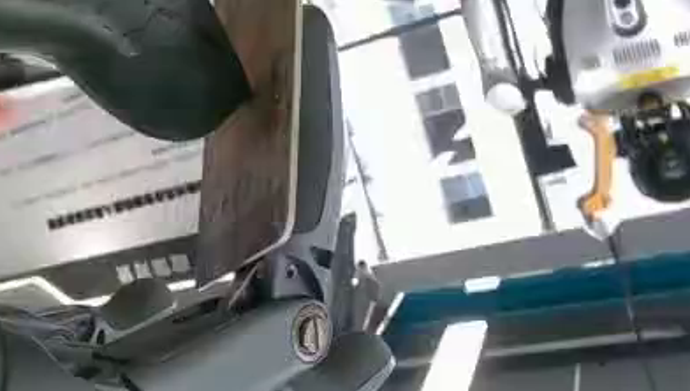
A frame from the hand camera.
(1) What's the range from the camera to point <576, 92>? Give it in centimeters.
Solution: 154.0 centimeters.
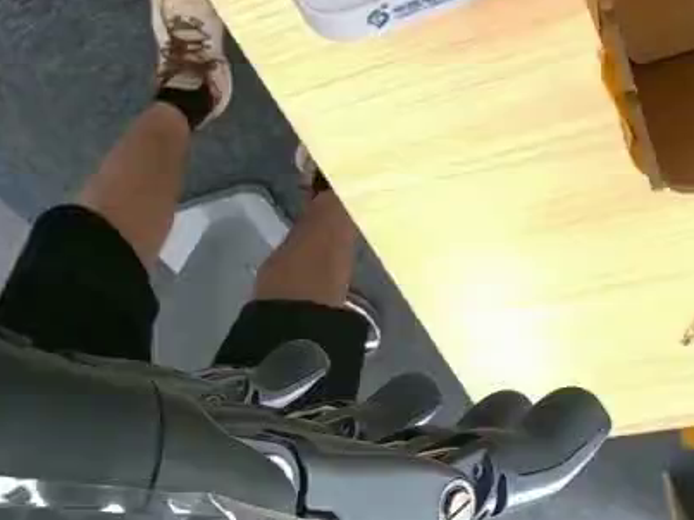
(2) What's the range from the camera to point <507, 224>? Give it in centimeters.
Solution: 43.1 centimeters.
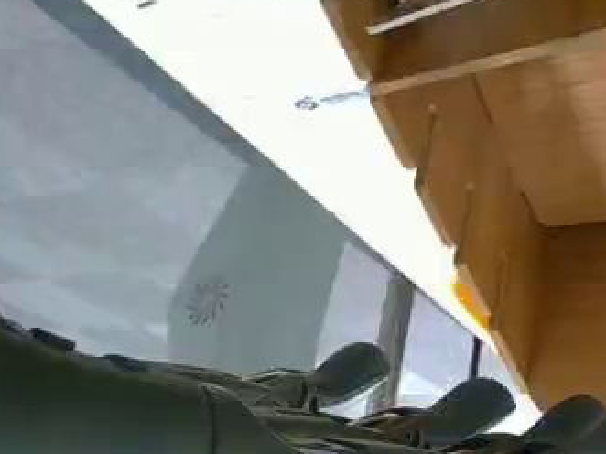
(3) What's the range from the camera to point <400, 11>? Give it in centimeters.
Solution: 17.6 centimeters.
